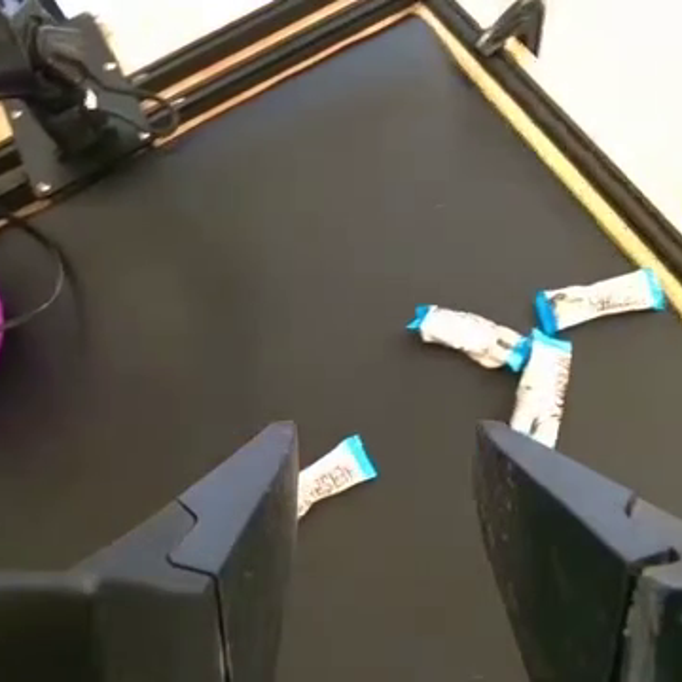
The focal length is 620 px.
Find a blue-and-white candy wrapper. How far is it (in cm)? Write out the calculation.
Position in the image: (629, 292)
Edge pixels: (536, 315), (660, 287)
Apparent size = √((660 − 536)² + (315 − 287)²) = 127 px
Actual size ≈ 9.5 cm
Depth = focal length × actual size / apparent size = 620 × 9.5 / 127 = 46.4 cm
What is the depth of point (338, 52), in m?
0.607
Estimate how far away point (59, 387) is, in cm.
50.9
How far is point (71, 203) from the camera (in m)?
0.581
